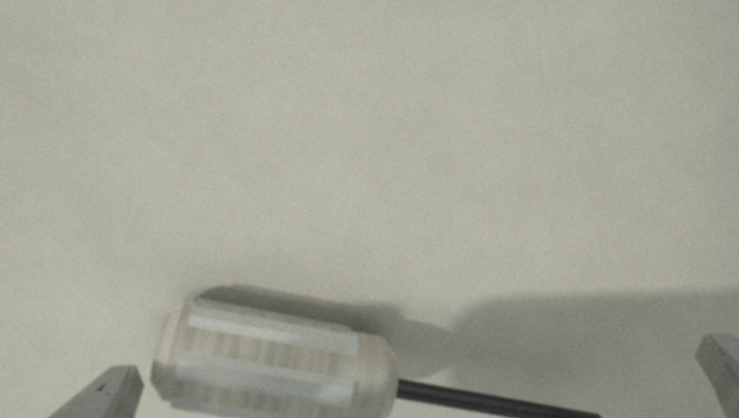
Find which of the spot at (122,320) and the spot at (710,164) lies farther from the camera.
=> The spot at (122,320) sits farther back.
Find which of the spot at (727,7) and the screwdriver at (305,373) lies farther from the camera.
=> The screwdriver at (305,373) sits farther back.
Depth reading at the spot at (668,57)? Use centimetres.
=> Looks like 9.5cm.
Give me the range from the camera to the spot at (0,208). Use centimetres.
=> That's 11.2cm.
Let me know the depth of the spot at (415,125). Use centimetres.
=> About 10.2cm.
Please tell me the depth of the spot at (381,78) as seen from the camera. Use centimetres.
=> Looks like 9.7cm.
